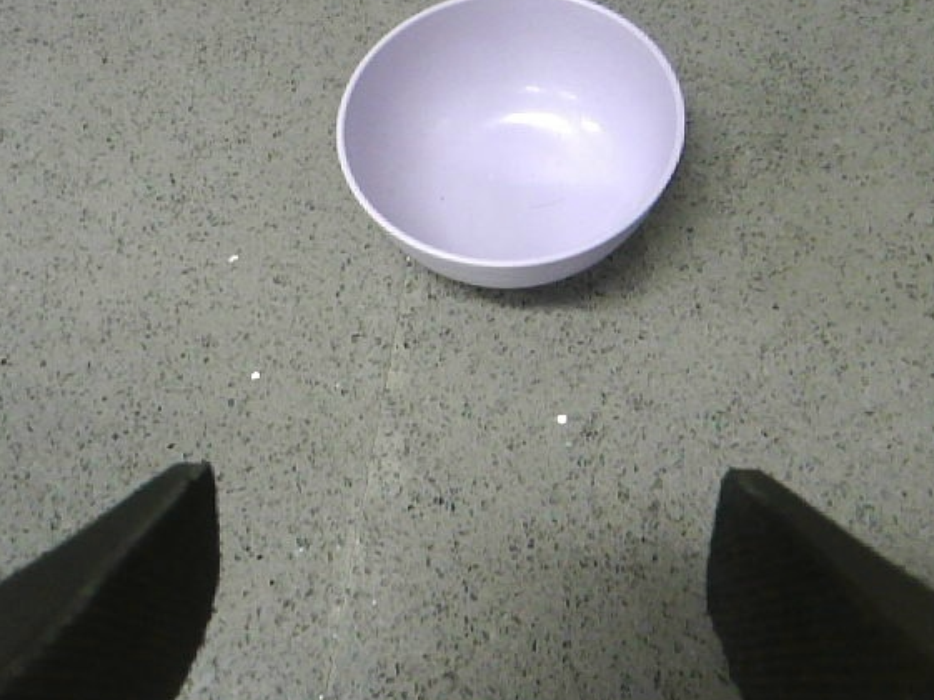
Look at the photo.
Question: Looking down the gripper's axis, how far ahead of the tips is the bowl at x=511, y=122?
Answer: Around 0.273 m

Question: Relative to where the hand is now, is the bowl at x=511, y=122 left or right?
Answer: Right

